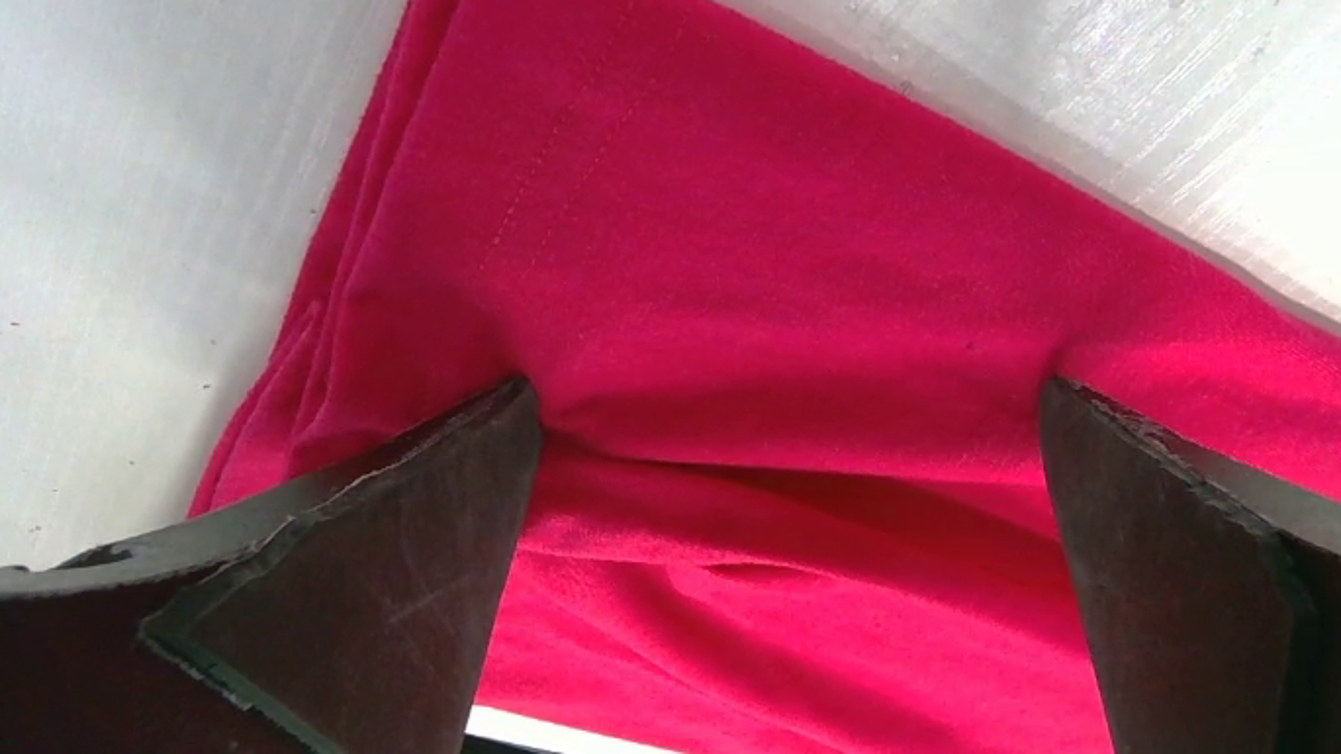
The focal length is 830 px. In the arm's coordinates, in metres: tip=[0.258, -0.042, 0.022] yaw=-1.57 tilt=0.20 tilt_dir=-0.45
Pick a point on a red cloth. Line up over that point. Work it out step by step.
Red cloth: pixel (652, 216)
Going straight down, the gripper lands at: (778, 392)
Offset right in the picture ≈ -0.018 m
Offset up in the picture ≈ 0.043 m
Picture right, in the arm's axes = (cos(yaw), sin(yaw)) = (cos(-1.57), sin(-1.57)) = (0.001, -1.000)
Picture up, in the arm's axes = (-sin(yaw), cos(yaw)) = (1.000, 0.001)
Move = offset right × picture right + offset up × picture up = -0.018 × (0.001, -1.000) + 0.043 × (1.000, 0.001) = (0.043, 0.018) m
New position = tip + move = (0.258, -0.042) + (0.043, 0.018) = (0.301, -0.024) m
Length of the move = √(0.043² + 0.018²) = 0.047 m
Lined up before the move (within 0.02 m)? 0.047 ≥ 0.02, so no
